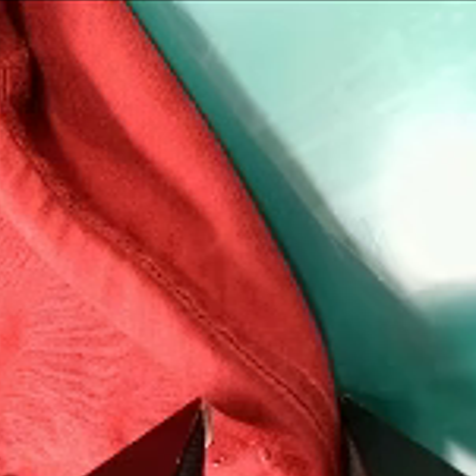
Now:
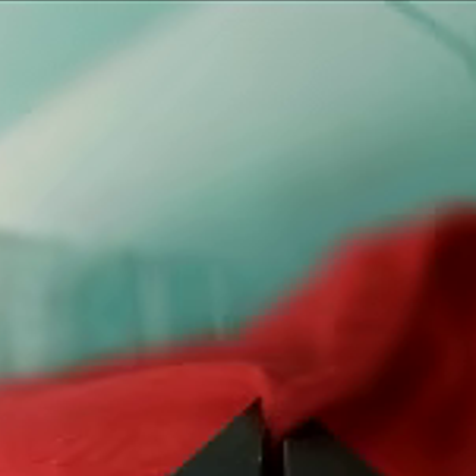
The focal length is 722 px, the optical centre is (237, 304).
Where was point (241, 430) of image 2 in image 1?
on the gripper
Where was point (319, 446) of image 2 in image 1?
on the gripper
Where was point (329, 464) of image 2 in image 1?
on the gripper
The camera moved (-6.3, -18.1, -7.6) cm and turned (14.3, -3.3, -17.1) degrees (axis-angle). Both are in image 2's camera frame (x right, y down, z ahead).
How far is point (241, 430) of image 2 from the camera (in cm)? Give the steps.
Match in image 1: it moves with the camera, so can't triangulate
Estimated depth ≈ 14.4 cm
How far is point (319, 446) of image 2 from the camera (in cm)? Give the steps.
Match in image 1: it moves with the camera, so can't triangulate
Estimated depth ≈ 13.5 cm
